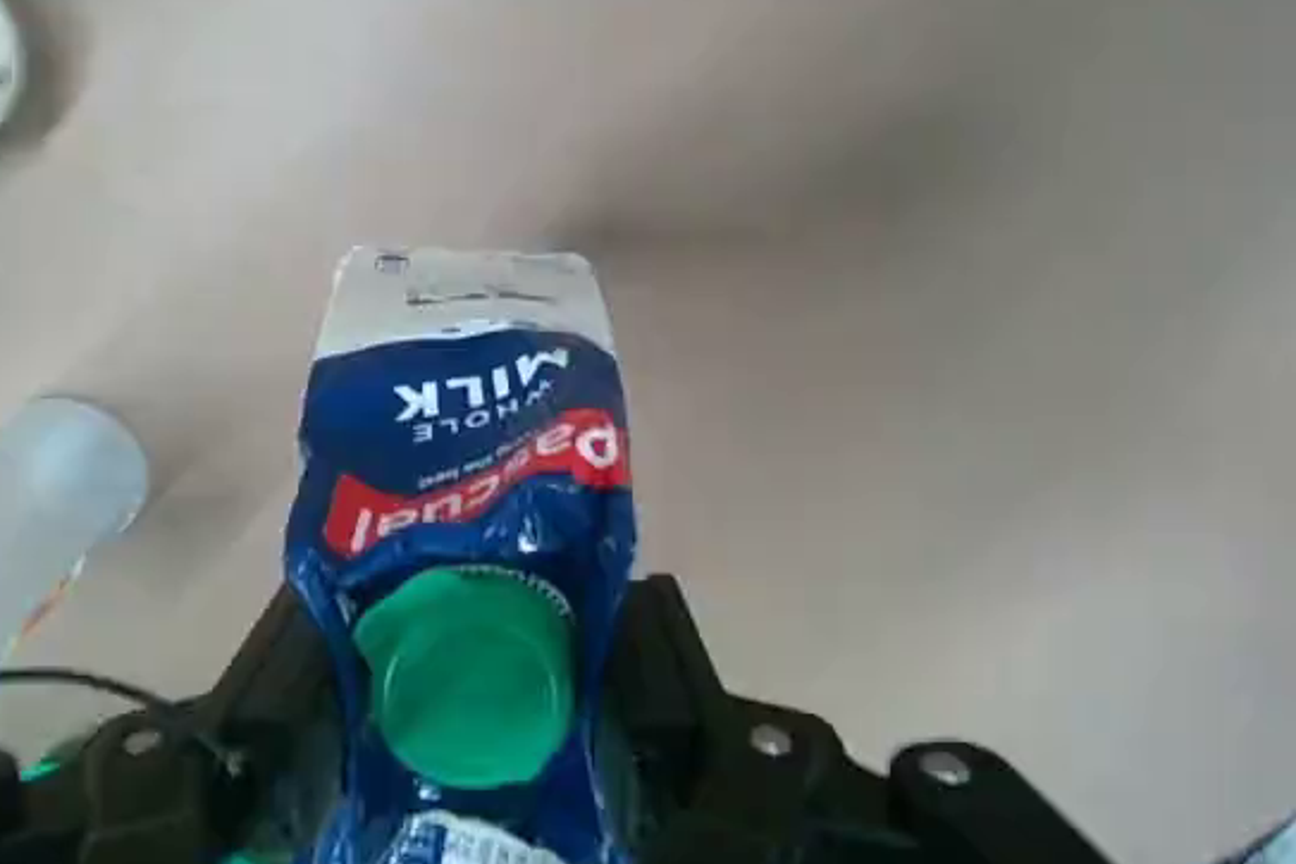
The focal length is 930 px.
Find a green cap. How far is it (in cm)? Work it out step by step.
Position in the image: (466, 648)
Edge pixels: (373, 679), (571, 679)
Span in pixels = 571 - 373 = 198 px
True span ≈ 2.5 cm
Depth = focal length × true span / span in pixels = 930 × 2.5 / 198 = 11.7 cm
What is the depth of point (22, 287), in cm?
48.3
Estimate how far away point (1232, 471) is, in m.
0.497
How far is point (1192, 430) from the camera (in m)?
0.490
